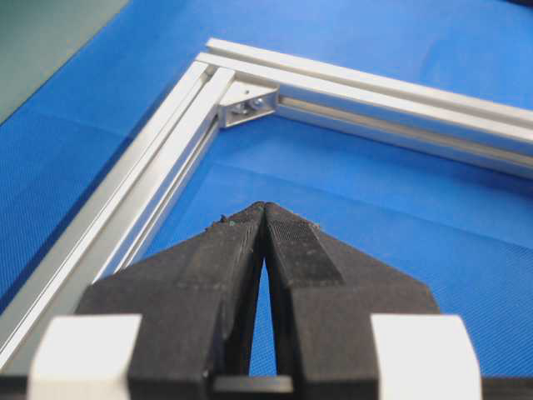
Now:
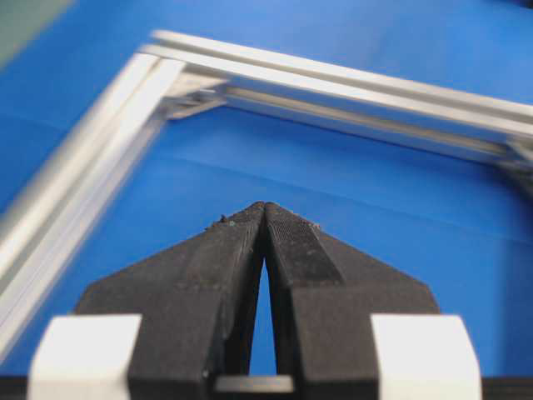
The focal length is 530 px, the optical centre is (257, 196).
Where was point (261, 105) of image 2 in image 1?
[312, 115]
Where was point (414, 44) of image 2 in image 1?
[465, 57]
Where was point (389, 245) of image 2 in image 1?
[442, 262]
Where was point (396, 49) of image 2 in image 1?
[446, 62]
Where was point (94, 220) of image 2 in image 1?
[149, 226]
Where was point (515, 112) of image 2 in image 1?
out of view
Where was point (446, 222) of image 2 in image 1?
[501, 240]
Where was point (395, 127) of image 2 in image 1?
[448, 141]
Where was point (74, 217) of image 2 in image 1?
[131, 223]
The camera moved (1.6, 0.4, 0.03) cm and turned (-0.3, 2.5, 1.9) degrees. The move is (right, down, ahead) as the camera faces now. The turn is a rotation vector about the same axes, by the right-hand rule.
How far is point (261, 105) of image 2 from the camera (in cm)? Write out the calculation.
Match in image 1: (312, 115)
Lens distortion: small
With the camera's turn undone = (312, 115) rotated by (0.3, -2.5, -1.9) degrees = (286, 111)
Disparity in x = 286 - 261 = 25 px
Pixels from centre = 286 - 257 = 29 px
Depth = (focal length * move right - pixels from centre * move ahead) / disparity = (530 * 1.6 - 29 * 0.03) / 25 = (848 - 0.87) / 25 = 847.13 / 25 = 33.9 cm
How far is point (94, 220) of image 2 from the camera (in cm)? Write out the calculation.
Match in image 1: (149, 226)
Lens distortion: small
With the camera's turn undone = (149, 226) rotated by (0.3, -2.5, -1.9) degrees = (126, 227)
Disparity in x = 126 - 94 = 32 px
Pixels from centre = 126 - 257 = -131 px
Depth = (focal length * move right - pixels from centre * move ahead) / disparity = (530 * 1.6 - (-131) * 0.03) / 32 = (848 - (-3.93)) / 32 = 851.93 / 32 = 26.6 cm
